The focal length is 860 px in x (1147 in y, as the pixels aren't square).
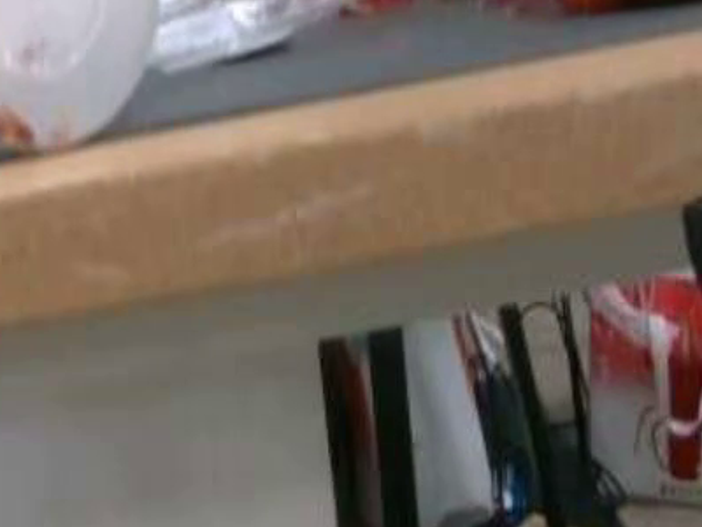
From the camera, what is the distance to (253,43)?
272 mm

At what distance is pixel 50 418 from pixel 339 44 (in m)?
0.699

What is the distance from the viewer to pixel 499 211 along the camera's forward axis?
6.85 inches

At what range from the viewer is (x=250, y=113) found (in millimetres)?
195

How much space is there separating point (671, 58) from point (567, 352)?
145.2 cm

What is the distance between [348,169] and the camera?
169mm

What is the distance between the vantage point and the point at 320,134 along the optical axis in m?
0.168

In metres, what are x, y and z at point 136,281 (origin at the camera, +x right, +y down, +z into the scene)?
(-0.042, 0.003, 0.168)

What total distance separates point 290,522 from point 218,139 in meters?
0.780

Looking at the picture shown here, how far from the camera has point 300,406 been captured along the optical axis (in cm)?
89.6

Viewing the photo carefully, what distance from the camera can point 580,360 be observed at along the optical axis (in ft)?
5.185

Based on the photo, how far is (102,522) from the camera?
89.3cm

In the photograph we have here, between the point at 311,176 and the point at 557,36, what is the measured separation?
0.283 feet

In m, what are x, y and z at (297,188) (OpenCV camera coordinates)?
(-0.010, -0.011, 0.169)

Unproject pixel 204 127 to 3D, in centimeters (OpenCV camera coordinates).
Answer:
(-3.2, -2.3, 18.8)

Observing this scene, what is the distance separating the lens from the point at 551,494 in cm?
109.6

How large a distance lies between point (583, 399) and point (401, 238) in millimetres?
1444
